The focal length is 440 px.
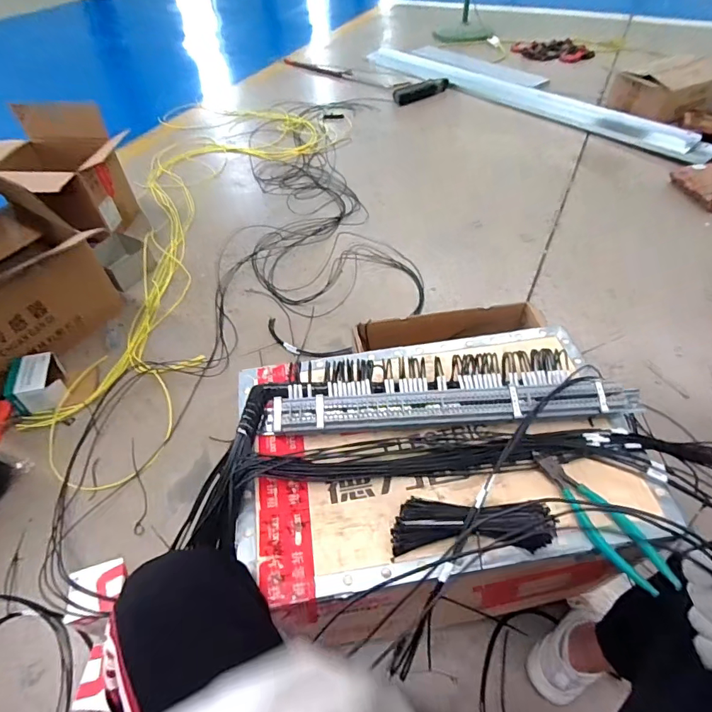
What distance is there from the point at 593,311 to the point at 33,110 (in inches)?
78.34

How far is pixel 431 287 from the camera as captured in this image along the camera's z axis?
1448 millimetres

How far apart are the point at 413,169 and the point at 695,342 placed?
4.433 feet

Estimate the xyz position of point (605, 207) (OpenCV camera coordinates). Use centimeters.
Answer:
(99.0, -59.0, 176.5)

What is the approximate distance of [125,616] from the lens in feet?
1.247

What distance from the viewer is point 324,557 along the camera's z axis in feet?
1.640

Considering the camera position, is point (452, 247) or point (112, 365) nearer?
point (112, 365)

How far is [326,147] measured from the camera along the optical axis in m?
2.153

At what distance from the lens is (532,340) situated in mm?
694

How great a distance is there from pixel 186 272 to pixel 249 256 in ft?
0.712

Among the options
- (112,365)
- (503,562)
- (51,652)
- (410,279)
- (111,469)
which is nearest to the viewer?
(503,562)

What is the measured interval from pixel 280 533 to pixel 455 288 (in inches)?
42.54

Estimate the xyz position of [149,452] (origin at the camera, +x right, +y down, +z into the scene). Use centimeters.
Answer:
(-49.4, 22.9, 106.0)

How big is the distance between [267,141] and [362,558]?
7.252 feet

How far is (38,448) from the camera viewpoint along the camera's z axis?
1076mm

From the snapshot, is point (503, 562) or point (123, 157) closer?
point (503, 562)

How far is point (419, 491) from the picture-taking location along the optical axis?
544mm

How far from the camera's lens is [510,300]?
135.8cm

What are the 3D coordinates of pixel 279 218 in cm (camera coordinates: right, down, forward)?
(-29.4, -52.6, 170.5)

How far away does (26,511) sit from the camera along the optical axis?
38.09 inches

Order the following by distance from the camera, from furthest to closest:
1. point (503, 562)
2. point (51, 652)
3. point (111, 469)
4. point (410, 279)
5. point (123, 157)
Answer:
point (123, 157)
point (410, 279)
point (111, 469)
point (51, 652)
point (503, 562)

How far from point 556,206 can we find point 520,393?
1450 mm

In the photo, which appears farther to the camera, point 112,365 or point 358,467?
point 112,365
